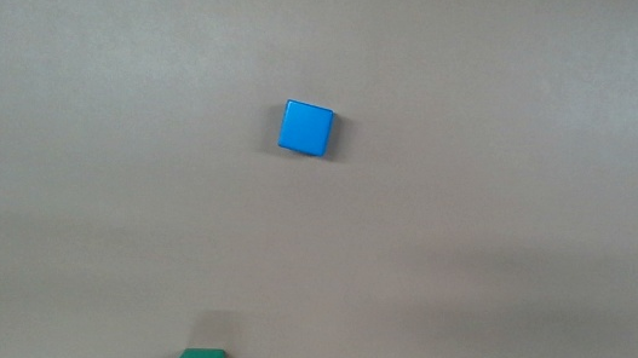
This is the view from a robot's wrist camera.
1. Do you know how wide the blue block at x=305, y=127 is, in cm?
Around 5.1 cm
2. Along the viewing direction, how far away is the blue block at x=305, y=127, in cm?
Around 49.3 cm
